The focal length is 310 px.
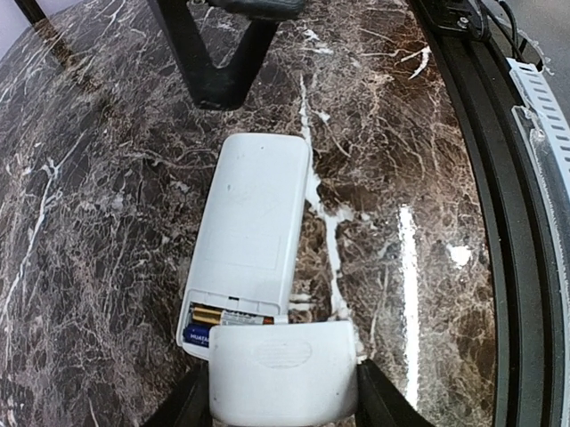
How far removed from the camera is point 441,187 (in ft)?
0.57

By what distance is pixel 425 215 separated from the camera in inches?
6.63

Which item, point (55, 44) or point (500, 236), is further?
point (55, 44)

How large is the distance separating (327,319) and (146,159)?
0.16 m

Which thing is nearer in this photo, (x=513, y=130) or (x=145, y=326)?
(x=145, y=326)

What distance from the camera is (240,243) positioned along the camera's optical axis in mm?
155

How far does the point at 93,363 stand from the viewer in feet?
0.50

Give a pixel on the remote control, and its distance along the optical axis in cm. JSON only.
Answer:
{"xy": [254, 219], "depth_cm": 15.9}

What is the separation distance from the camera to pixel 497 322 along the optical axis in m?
0.14

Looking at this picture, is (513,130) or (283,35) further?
(283,35)

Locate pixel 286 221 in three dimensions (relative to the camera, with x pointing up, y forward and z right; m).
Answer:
(-0.003, 0.157, 0.005)

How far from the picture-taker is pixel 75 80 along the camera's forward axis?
271mm

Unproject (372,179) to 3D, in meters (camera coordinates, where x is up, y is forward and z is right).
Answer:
(0.022, 0.182, 0.059)

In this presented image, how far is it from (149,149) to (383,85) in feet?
0.60

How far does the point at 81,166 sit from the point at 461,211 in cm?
28.3

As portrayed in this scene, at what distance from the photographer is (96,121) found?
23.4 centimetres

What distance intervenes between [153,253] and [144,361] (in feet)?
0.22

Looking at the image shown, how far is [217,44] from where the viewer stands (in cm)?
25.4
